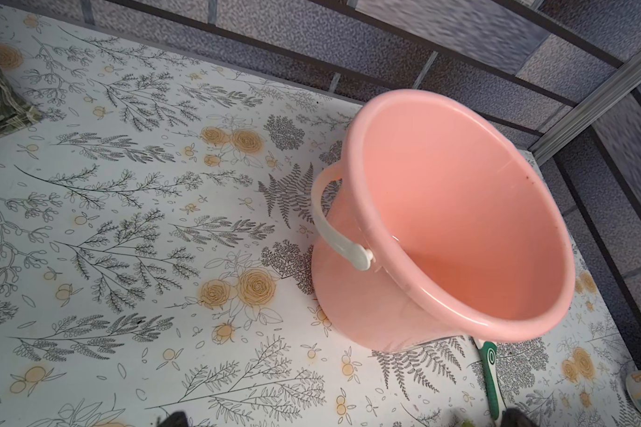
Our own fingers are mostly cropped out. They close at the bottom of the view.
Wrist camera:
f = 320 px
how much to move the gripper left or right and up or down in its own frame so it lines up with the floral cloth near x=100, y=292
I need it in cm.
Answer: Shift 21.3cm left and 7.3cm down.
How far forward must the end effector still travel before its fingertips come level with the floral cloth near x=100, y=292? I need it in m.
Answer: About 0.170m along the axis.
